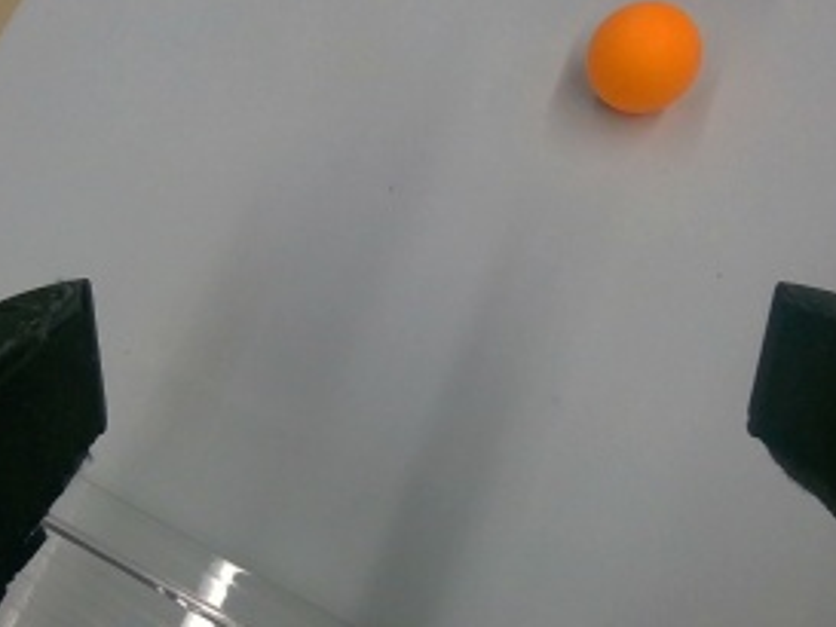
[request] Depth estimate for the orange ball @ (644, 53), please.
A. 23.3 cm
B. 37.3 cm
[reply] A
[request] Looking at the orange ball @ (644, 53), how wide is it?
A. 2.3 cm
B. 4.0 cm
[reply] B
